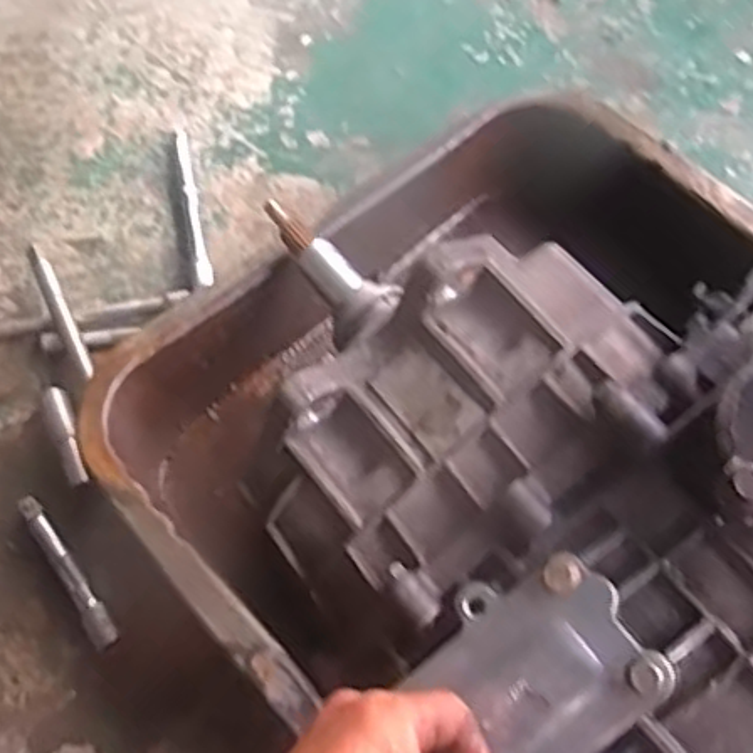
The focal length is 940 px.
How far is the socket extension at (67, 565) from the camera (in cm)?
63.1
